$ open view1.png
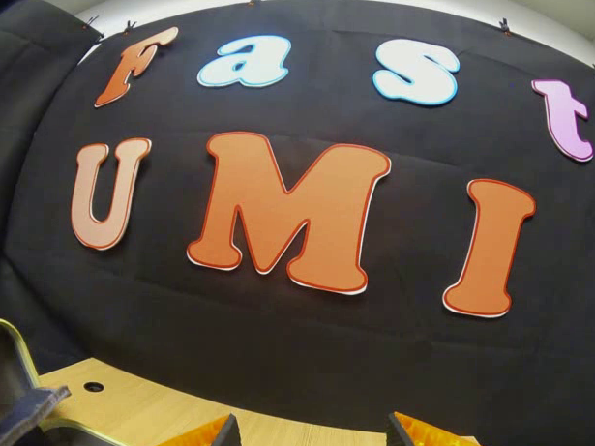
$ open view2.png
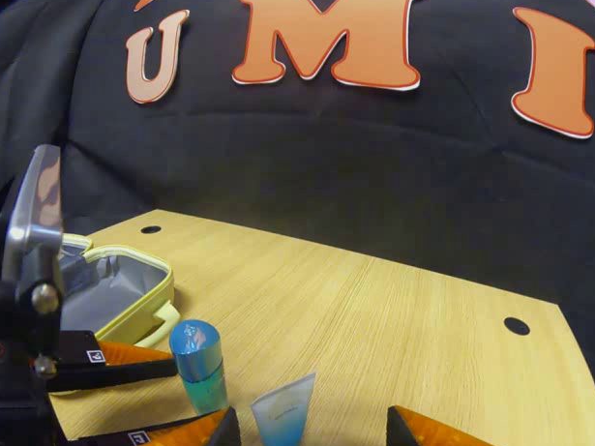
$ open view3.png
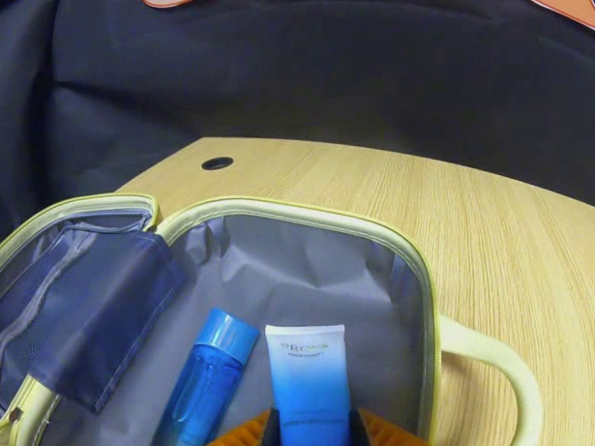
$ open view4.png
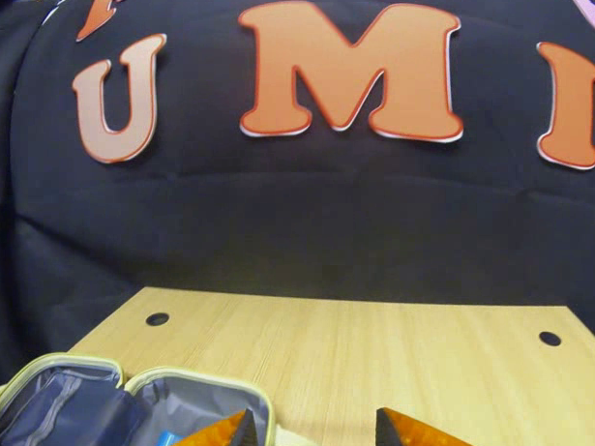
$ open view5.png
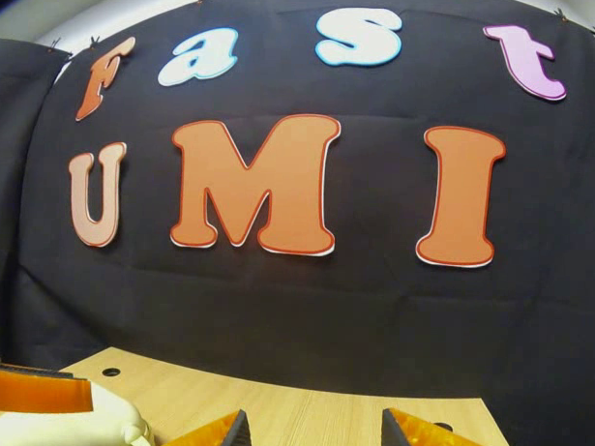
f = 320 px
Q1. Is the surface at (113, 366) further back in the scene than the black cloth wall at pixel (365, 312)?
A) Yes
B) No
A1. A)

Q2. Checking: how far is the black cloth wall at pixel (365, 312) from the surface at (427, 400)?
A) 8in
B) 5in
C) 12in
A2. C)

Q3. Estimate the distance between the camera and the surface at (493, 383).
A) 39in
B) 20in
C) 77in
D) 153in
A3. B)

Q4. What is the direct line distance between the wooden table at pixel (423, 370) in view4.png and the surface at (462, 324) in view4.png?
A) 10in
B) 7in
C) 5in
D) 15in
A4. B)

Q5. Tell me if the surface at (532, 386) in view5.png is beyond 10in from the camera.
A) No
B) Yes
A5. B)

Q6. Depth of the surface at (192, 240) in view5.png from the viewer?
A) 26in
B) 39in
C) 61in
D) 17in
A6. A)

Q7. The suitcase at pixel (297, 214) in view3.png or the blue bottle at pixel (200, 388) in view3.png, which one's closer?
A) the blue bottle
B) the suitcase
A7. A)

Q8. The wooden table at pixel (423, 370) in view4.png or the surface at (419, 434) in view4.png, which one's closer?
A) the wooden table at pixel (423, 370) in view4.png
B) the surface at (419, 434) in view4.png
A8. B)

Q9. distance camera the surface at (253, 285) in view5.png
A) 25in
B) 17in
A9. A)

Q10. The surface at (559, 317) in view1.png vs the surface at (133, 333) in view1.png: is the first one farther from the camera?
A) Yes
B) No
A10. B)

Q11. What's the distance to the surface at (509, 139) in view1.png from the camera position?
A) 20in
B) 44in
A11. A)

